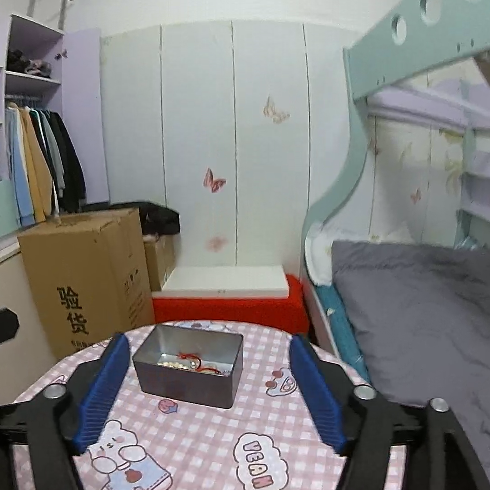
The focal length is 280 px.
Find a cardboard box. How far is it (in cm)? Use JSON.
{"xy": [157, 247], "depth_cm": 134.3}
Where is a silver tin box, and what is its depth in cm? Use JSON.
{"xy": [208, 392], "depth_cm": 35.4}
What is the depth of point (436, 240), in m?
1.367
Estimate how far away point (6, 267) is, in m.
0.913
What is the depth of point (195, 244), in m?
1.630
